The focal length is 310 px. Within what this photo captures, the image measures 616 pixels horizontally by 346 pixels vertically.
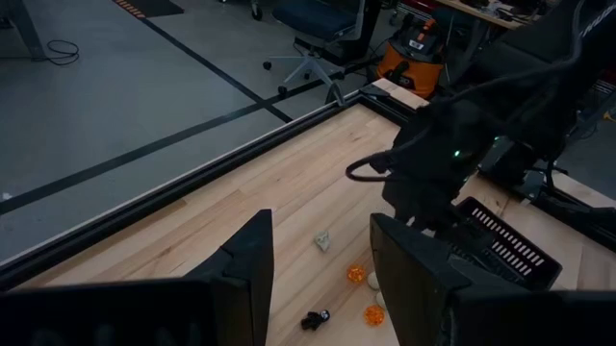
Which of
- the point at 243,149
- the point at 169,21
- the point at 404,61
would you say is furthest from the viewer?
the point at 169,21

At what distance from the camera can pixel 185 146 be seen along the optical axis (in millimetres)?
1800

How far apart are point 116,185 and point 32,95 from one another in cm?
95.3

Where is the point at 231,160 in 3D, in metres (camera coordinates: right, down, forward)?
(-0.133, -0.026, 0.528)

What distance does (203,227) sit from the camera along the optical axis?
0.440 meters

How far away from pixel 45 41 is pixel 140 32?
69.0 centimetres

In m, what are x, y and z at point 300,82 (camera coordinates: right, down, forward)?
(-0.079, -0.799, 2.647)

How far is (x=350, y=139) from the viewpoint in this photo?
2.186 ft

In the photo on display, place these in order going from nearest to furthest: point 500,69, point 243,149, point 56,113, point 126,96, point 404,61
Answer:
point 500,69
point 243,149
point 56,113
point 126,96
point 404,61

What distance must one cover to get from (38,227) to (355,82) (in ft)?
8.069

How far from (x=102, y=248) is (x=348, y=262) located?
323 mm

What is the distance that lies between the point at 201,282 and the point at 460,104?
30.4 cm

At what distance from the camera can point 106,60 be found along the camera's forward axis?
229.5cm

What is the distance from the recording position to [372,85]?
2.717 feet

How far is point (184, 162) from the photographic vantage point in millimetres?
1703

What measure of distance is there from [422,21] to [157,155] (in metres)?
2.299

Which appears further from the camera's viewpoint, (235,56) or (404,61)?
(235,56)

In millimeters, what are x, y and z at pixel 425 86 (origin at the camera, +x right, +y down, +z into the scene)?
(951, -734, 2551)

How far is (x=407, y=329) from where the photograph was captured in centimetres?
7.6

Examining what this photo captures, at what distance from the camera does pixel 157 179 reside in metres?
1.584

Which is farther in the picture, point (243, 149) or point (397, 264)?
point (243, 149)

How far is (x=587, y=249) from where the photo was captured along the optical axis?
1.831 feet
